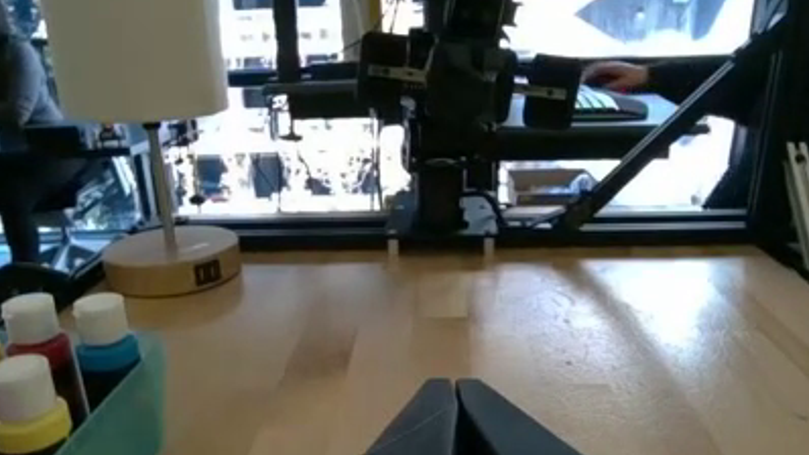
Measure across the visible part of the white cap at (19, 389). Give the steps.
True size ≈ 2.9 cm
Endpoints: (13, 359), (27, 420)
Apparent size = √((27 − 13)² + (420 − 359)²) = 63 px
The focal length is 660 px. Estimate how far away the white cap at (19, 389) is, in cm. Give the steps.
Depth = focal length × true size ÷ apparent size = 660 × 2.9 ÷ 63 = 30.4 cm
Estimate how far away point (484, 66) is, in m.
0.534
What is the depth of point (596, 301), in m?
0.601
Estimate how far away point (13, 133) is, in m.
2.112
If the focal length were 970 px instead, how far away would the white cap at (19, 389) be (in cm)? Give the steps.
Depth = focal length × true size ÷ apparent size = 970 × 2.9 ÷ 63 = 44.7 cm
